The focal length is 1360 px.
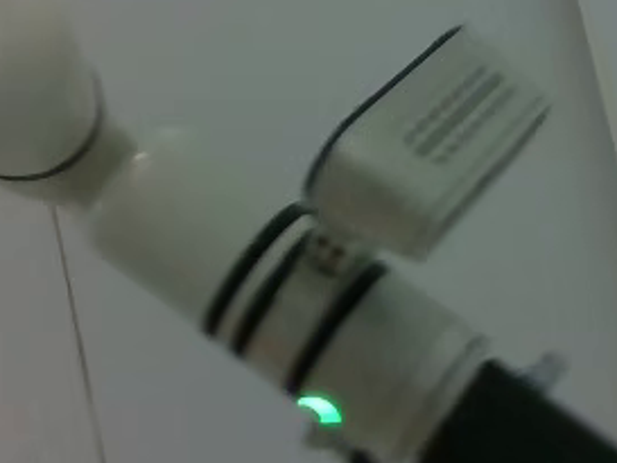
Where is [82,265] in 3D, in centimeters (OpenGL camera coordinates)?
(-12.9, -1.9, -79.7)

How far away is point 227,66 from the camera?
0.848 m

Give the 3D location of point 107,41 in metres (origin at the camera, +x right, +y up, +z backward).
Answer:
(-0.120, 0.114, -0.830)

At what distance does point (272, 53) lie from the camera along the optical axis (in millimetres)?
857

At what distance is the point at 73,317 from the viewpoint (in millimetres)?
789

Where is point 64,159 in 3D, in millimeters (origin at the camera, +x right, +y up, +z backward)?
(-85, 25, -485)

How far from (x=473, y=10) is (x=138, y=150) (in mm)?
448

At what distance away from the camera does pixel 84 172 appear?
493mm

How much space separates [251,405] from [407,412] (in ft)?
1.120

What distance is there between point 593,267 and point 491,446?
437 mm

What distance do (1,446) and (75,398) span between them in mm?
47

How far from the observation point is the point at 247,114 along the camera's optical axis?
84.5cm

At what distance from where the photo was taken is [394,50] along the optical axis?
34.55 inches

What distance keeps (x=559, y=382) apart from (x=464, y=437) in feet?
1.334

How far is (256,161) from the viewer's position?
0.841 metres

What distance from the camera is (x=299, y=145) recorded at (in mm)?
850

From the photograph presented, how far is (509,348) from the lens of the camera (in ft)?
2.835
